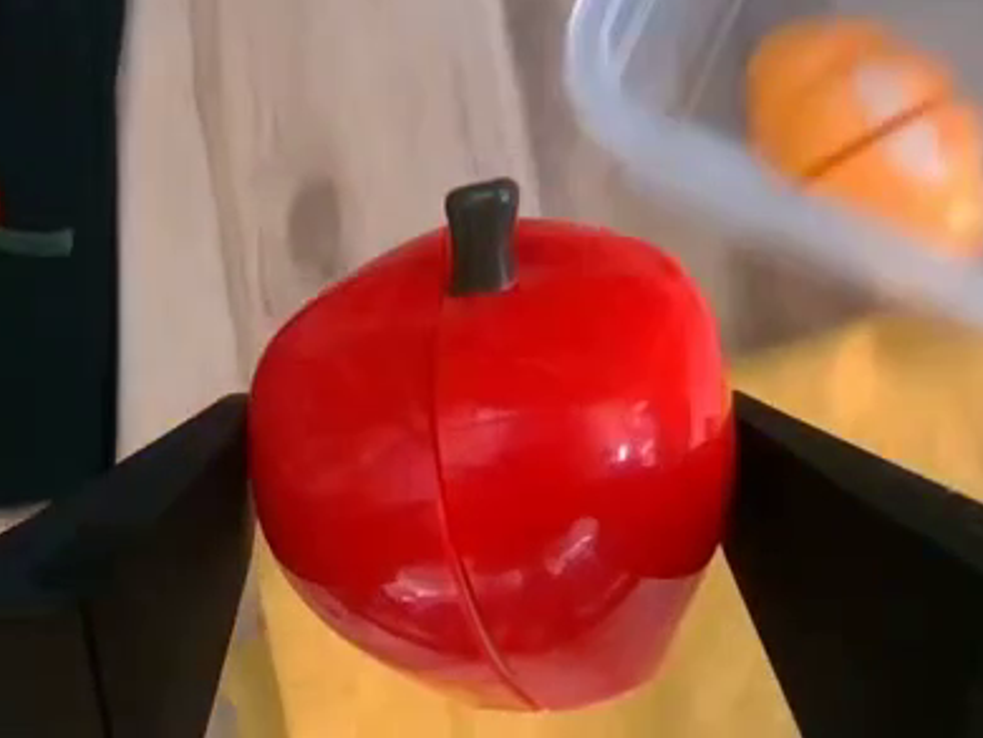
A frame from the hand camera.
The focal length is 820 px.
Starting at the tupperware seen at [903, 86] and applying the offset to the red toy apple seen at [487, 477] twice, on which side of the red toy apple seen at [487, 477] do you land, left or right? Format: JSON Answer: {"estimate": "left"}
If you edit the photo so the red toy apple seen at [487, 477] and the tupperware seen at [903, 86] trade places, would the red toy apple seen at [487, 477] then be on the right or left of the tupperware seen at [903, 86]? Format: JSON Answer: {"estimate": "right"}
